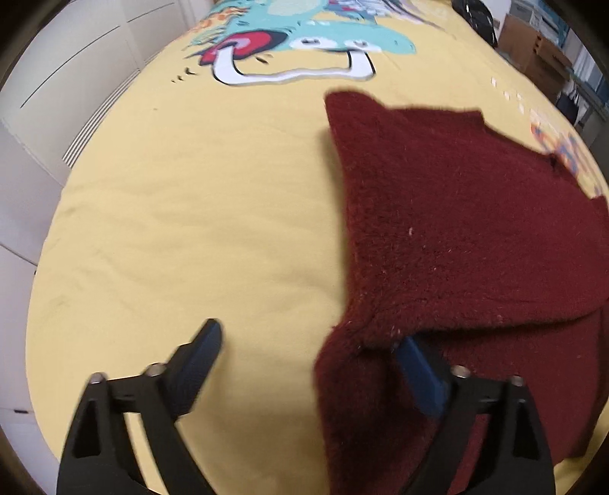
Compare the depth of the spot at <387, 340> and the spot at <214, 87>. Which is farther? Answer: The spot at <214, 87>
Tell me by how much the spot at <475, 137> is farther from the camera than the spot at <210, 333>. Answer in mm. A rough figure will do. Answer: ~72 mm
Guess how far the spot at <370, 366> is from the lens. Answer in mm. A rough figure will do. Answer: ~115 mm
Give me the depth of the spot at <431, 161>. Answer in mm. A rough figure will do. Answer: ~155 mm
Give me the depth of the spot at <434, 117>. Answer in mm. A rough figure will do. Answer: ~178 mm
